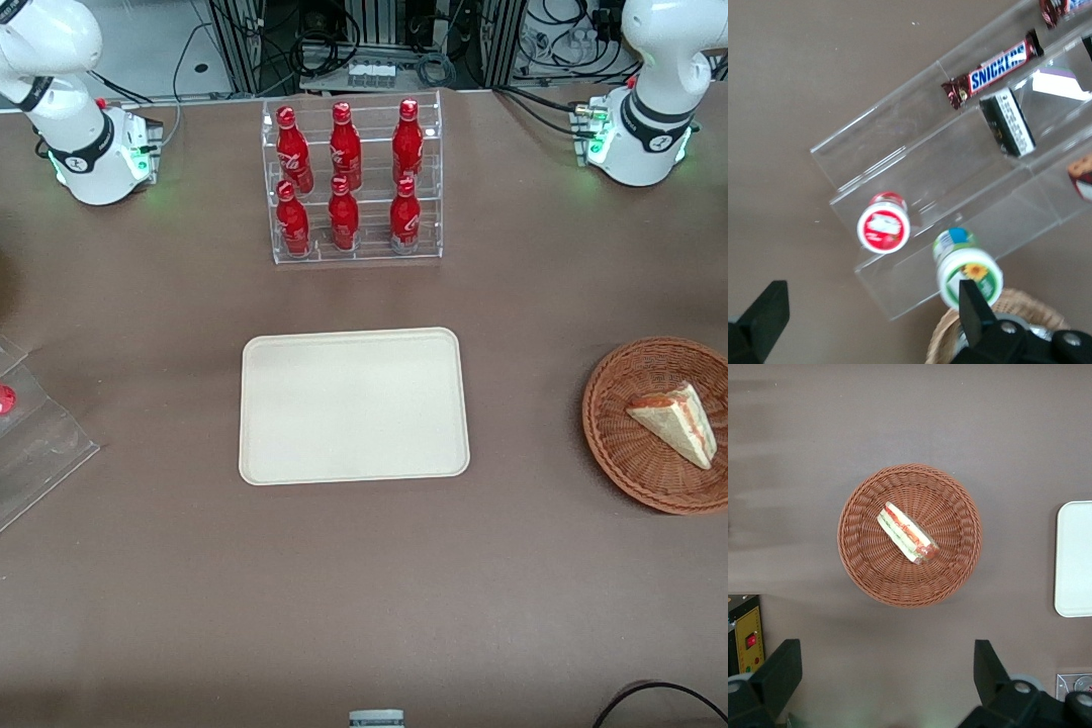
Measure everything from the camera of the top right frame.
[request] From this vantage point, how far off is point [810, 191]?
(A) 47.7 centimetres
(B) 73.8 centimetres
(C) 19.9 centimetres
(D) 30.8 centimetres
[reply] A
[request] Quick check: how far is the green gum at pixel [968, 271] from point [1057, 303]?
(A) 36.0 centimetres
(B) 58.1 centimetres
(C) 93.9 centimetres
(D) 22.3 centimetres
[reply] A
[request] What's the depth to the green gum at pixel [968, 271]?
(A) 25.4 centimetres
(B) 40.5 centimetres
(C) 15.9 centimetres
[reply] A
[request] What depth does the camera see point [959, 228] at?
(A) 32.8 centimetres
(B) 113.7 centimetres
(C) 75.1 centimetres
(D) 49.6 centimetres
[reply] A
